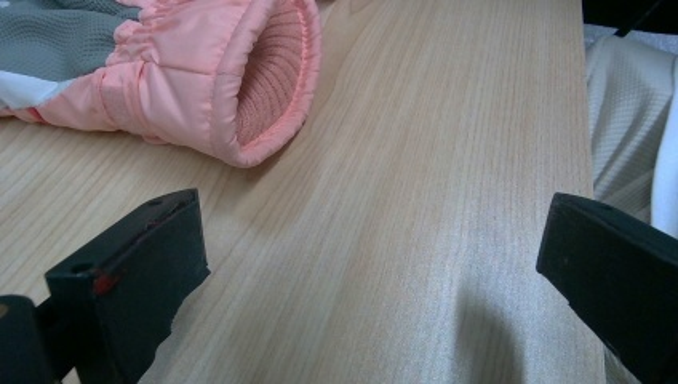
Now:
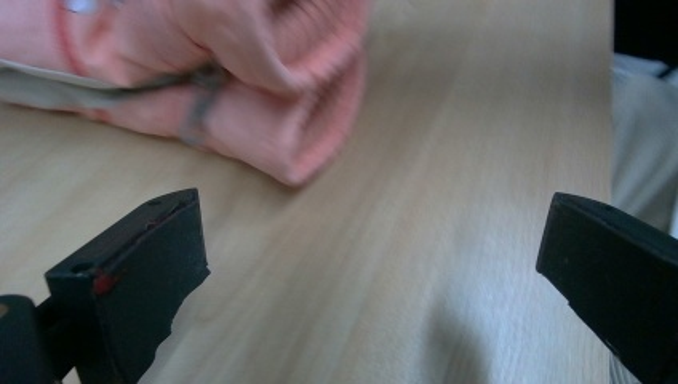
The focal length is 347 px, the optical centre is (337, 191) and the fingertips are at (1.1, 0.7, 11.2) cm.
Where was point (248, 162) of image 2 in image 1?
[196, 148]
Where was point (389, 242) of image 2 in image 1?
[363, 224]
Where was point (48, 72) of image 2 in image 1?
out of view
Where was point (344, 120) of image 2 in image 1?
[304, 100]
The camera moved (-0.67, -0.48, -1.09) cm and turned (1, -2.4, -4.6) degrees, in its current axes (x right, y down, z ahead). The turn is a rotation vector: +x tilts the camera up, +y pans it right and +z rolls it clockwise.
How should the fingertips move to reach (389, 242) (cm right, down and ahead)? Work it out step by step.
Match in image 1: (363, 224)
Lens distortion: small
With the camera's turn undone = (363, 224) rotated by (-1, 2.4, 4.6) degrees = (375, 233)
Disparity in x = 375 - 389 = -14 px
Pixels from centre = 375 - 337 = 38 px
Depth = (focal length * move right - pixels from centre * move ahead) / disparity = (347 * (-0.67) - 38 * (-1.09)) / (-14) = (-232.49 - (-41.42)) / (-14) = -191.07 / (-14) = 13.6 cm
Right of the camera = (x - centre x) * depth / focal length = (389 - 337) * 13.6 / 347 = 2.0 cm
Down from the camera = (y - centre y) * depth / focal length = (242 - 191) * 13.6 / 347 = 2.0 cm
Offset = (right, down, depth) - fingertips = (2.0, 2.0, 13.6) - (1.1, 0.7, 11.2) = (0.9, 1.3, 2.4) cm
Would closing now pinch that exact spot? no
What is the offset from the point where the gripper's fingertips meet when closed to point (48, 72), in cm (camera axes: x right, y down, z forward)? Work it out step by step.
Match in image 1: out of view, so can't triangulate
Estimated depth ~ 14.6 cm
Right of the camera = (x - centre x) * depth / focal length = (48 - 337) * 14.6 / 347 = -12.2 cm
Down from the camera = (y - centre y) * depth / focal length = (72 - 191) * 14.6 / 347 = -5.0 cm
Offset = (right, down, depth) - fingertips = (-12.2, -5.0, 14.6) - (1.1, 0.7, 11.2) = (-13.3, -5.7, 3.4) cm
Would closing now pinch that exact spot? no
